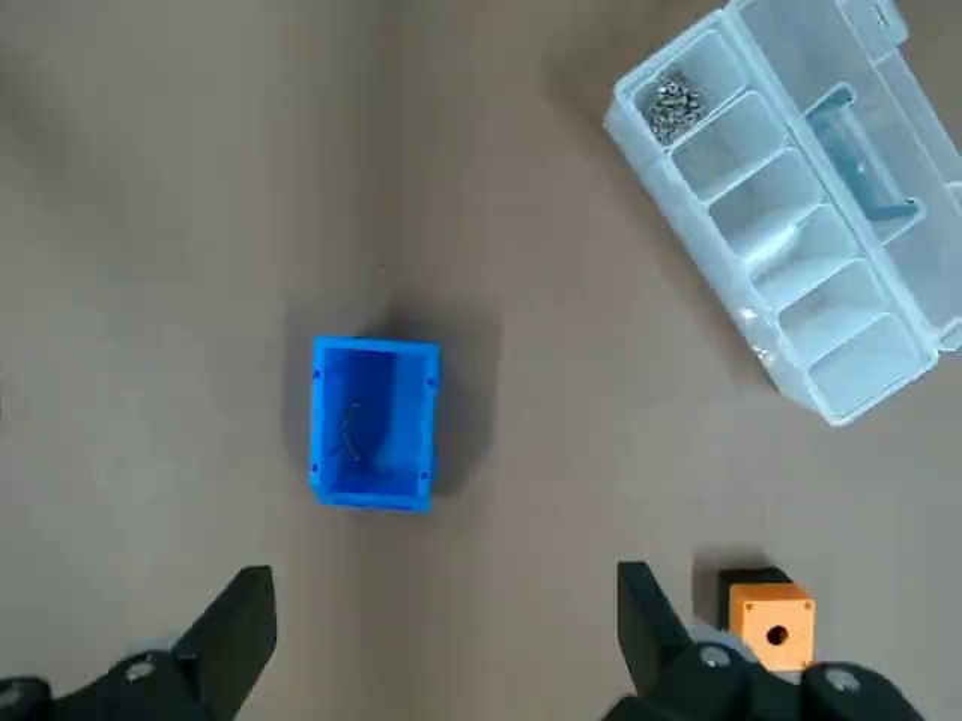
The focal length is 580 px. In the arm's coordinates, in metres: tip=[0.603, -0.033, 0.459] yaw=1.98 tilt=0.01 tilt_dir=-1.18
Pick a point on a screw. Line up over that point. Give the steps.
Screw: pixel (713, 654)
Going straight down, the gripper lands at: (482, 365)
Gap right in the picture: about 0.047 m
Gap up in the picture: about 0.013 m (as if seen from straight overhead; perspective puts the point's pixel below the landing spot)
Picture right, in the arm's axes = (cos(yaw), sin(yaw)) = (cos(1.98), sin(1.98)) = (-0.398, 0.917)
Picture up, in the arm's axes = (-sin(yaw), cos(yaw)) = (-0.917, -0.398)
Move = gap right * picture right + gap up * picture up = 0.047 * (-0.398, 0.917) + 0.013 * (-0.917, -0.398) = (-0.031, 0.038) m
Goal = tip + move = (0.603, -0.033) + (-0.031, 0.038) = (0.572, 0.005) m
Length of the move = sqrt((-0.031)^2 + 0.038^2) = 0.049 m
Lined up before moving (within 0.02 m)? 0.049 >= 0.02, so no
